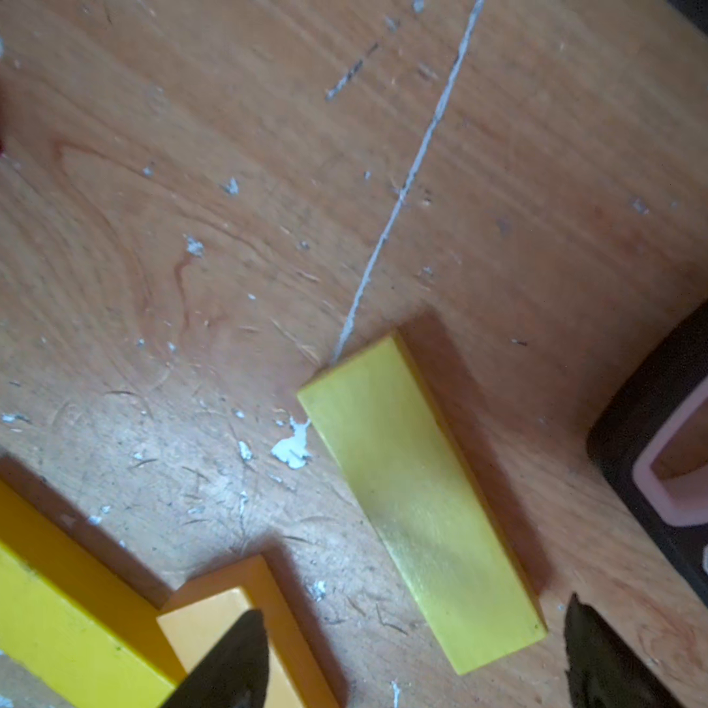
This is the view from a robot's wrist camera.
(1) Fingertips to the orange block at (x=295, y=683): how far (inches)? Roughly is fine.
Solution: 2 inches
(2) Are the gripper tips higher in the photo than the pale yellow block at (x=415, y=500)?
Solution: no
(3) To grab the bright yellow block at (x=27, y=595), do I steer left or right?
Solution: left
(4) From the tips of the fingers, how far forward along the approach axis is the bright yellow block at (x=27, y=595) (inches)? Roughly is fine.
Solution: 1 inch
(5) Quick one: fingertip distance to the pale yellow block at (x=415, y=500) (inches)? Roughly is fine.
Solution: 1 inch
